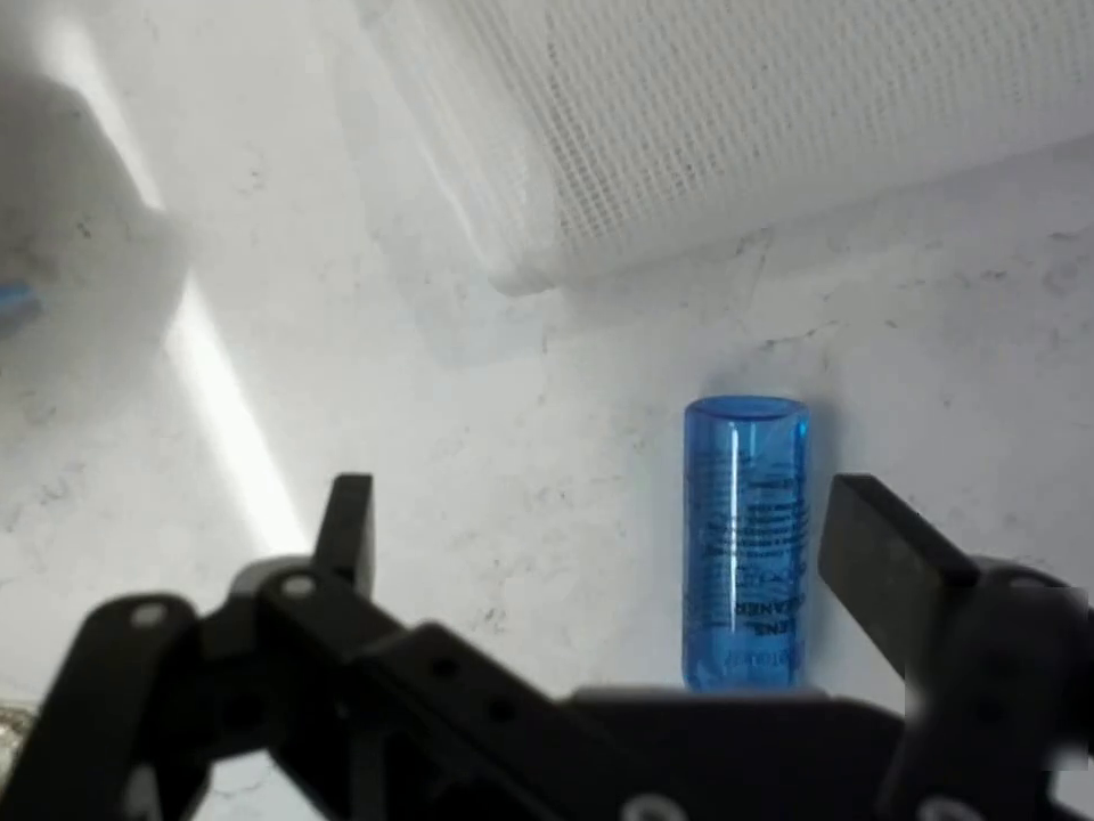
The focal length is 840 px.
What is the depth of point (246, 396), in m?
0.248
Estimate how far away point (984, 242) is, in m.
0.221
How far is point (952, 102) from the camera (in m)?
0.215
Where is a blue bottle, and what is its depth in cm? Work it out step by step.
Position in the image: (744, 429)
Opposite edges: (685, 542), (806, 544)
Size in pixels = √((806 - 685)² + (544 - 542)²) = 121 px
Physical size ≈ 3.0 cm
Distance = focal length · physical size / size in pixels = 840 · 3.0 / 121 = 20.8 cm
